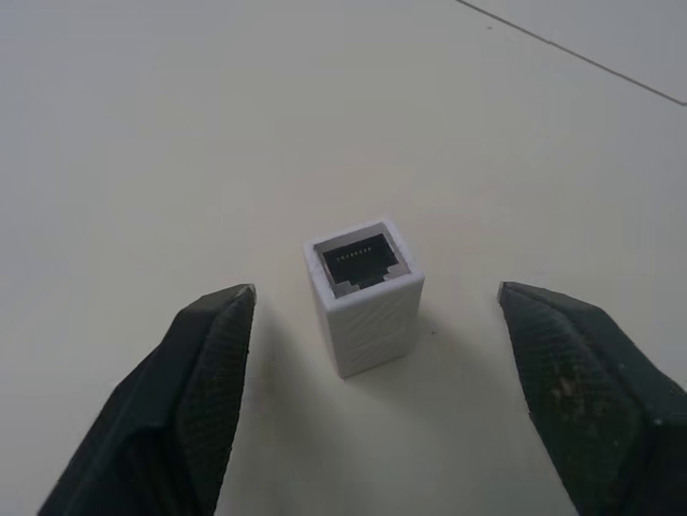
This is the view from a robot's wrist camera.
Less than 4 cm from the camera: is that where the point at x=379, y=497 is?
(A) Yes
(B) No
(B) No
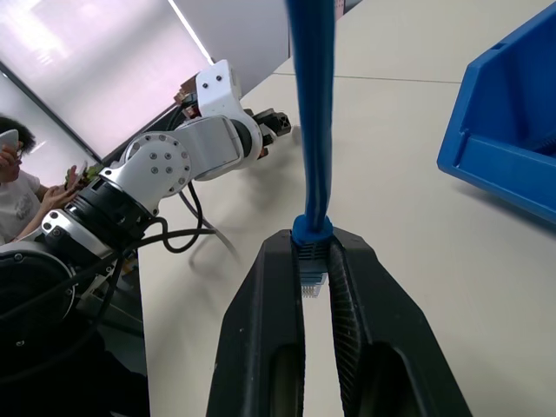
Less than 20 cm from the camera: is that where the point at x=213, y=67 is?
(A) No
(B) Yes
(A) No
